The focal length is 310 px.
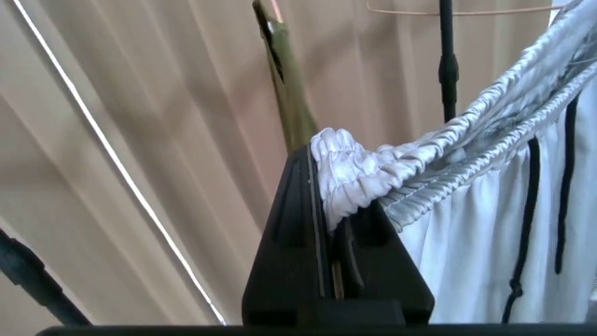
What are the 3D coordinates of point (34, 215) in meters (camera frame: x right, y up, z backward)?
(-0.519, -0.095, -0.597)

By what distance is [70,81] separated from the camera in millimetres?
548

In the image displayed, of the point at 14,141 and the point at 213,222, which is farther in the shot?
the point at 213,222

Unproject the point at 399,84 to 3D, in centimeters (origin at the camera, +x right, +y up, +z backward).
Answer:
(28.6, 23.0, -84.2)

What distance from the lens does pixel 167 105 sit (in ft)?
2.104

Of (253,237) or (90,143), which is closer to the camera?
(90,143)

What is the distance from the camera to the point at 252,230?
0.848 metres

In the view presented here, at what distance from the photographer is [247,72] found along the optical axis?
0.679 m

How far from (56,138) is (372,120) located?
0.728 m

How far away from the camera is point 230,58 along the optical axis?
0.655 m

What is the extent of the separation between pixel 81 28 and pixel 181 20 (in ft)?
0.562

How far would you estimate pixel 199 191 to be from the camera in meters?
0.747

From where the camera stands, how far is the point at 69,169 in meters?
0.608

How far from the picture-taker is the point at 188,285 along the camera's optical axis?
0.819 m

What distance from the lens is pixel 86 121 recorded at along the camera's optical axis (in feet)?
1.909

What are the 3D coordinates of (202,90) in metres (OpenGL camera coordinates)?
(-0.201, 0.167, -0.656)

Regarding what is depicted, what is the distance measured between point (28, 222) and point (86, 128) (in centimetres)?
22.0

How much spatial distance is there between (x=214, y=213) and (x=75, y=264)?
0.316 meters

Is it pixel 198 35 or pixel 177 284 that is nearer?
pixel 198 35

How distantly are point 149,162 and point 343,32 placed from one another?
0.539 meters

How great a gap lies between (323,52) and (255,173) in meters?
0.340
